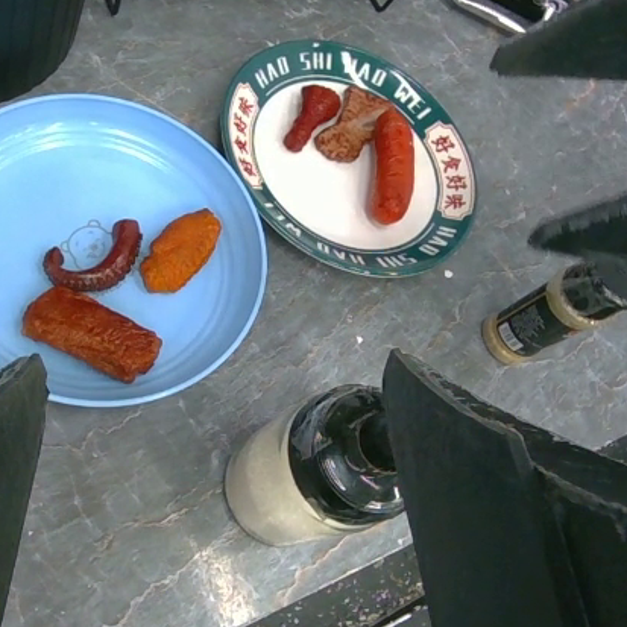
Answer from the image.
Which way must the green-rimmed plate @ [305, 187] move to reach the small spice jar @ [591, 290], left or right? right
Is the small spice jar located up or down from the green-rimmed plate @ [305, 187], as seen in the picture? down
Is the green-rimmed plate @ [305, 187] too big across to fit between gripper fingers set to 10 cm? Reply YES or NO. YES.
